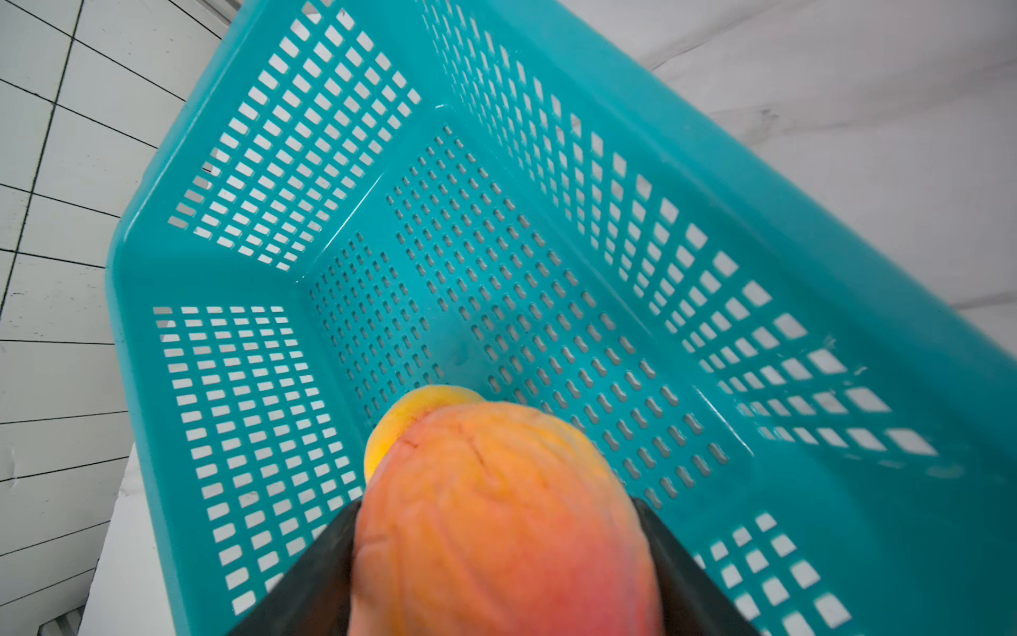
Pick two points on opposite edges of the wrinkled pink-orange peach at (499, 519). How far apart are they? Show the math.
True span ≈ 5.5 cm
Opposite edges: (358, 519), (638, 519)
Span in pixels = 638 - 358 = 280 px
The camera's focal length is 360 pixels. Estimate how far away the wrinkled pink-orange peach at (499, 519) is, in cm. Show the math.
Distance from the camera = focal length * true span / span in pixels = 360 * 5.5 / 280 = 7.1 cm
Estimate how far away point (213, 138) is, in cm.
20.8
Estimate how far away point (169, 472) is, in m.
0.176
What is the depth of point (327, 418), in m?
0.245
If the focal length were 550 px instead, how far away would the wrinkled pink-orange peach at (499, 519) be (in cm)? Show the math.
Distance from the camera = focal length * true span / span in pixels = 550 * 5.5 / 280 = 10.8 cm
